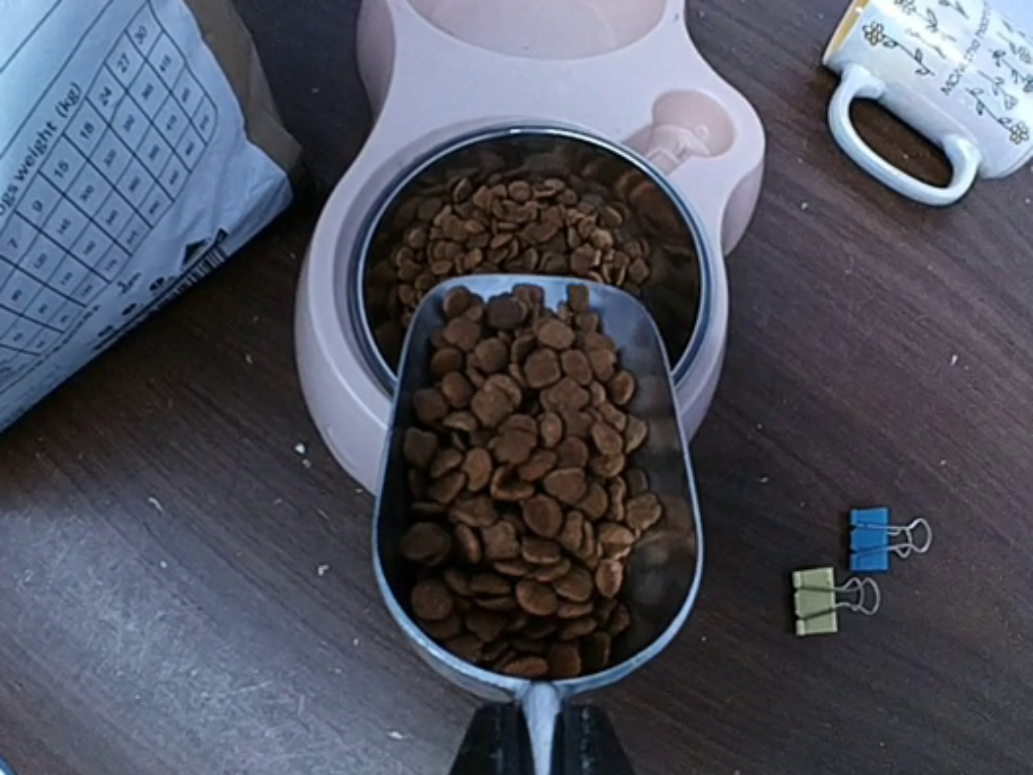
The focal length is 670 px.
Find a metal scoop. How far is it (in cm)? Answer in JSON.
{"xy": [550, 762], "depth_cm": 7.7}
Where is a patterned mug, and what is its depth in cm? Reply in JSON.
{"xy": [920, 45], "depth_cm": 25.9}
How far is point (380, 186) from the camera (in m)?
0.215
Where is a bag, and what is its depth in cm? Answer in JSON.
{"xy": [94, 145], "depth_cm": 12.5}
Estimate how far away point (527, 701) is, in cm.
8.7
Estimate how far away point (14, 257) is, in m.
0.115
